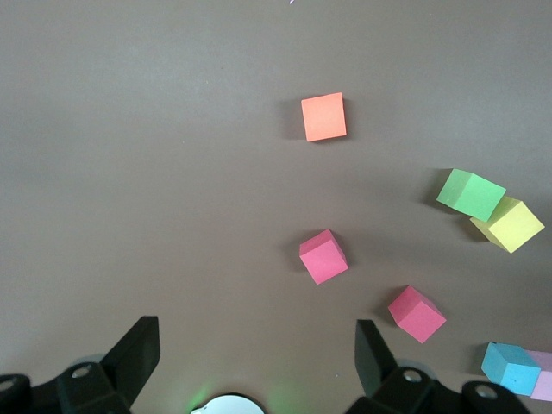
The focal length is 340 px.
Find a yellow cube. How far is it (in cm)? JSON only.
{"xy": [512, 224], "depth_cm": 51.9}
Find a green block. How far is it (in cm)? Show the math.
Position in the image: (467, 193)
Endpoints: (446, 182), (495, 206)
Size in pixels = √((495 - 446)² + (206 - 182)²) = 55 px
Real size ≈ 8.2 cm
Depth = focal length × real size / size in pixels = 340 × 8.2 / 55 = 50.7 cm
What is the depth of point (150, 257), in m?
0.63
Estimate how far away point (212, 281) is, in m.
0.64
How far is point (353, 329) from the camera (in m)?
0.65
